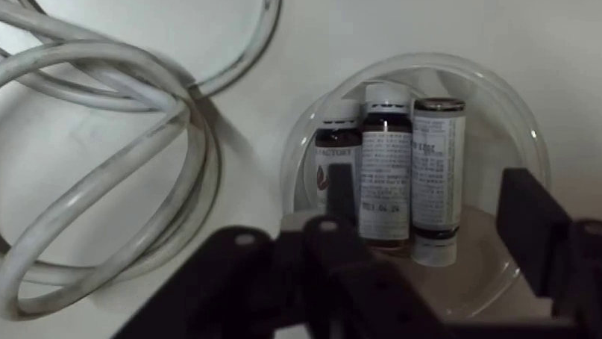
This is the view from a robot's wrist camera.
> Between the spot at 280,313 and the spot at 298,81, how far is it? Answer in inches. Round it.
7 inches.
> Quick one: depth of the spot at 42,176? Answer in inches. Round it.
10 inches.
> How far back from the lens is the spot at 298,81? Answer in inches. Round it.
11 inches.
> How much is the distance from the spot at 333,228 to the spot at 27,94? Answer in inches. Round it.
7 inches.
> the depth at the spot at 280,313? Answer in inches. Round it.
5 inches.
